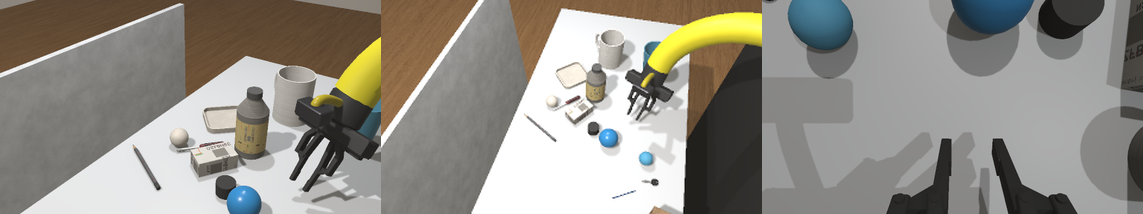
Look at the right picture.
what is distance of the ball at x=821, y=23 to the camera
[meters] 0.145 m.
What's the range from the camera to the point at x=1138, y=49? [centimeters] 16.6 cm.
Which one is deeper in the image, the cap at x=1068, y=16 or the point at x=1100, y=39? The point at x=1100, y=39.
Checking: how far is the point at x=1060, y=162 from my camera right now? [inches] 6.8 in.
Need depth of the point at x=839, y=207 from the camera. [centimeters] 17.1 cm.
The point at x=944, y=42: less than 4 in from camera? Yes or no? No.
